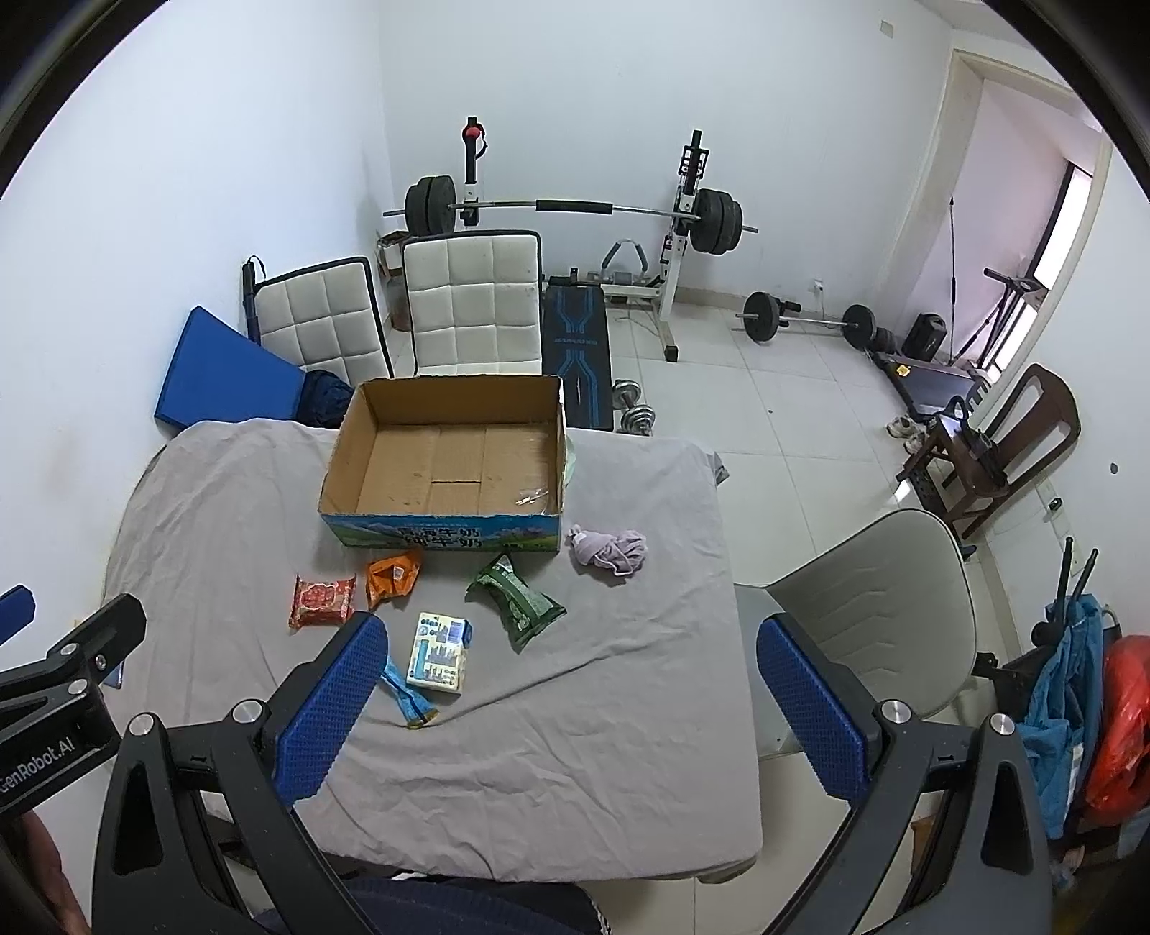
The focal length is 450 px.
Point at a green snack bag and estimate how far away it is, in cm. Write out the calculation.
Position in the image: (525, 611)
Opposite edges: (486, 565), (541, 631)
Span in pixels = √((541 - 486)² + (631 - 565)²) = 86 px
Real span ≈ 11.9 cm
Depth = focal length · real span / span in pixels = 450 · 11.9 / 86 = 62.3 cm
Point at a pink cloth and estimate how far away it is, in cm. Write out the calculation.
Position in the image: (620, 553)
Opposite edges: (573, 549), (645, 554)
Span in pixels = √((645 - 573)² + (554 - 549)²) = 72 px
Real span ≈ 10.8 cm
Depth = focal length · real span / span in pixels = 450 · 10.8 / 72 = 67.5 cm
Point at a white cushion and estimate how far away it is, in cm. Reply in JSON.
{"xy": [473, 287], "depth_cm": 117.8}
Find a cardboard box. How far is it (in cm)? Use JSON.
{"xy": [437, 462], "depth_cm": 72.5}
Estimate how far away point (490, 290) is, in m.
1.189
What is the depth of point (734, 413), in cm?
191.4
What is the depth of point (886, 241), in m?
1.872
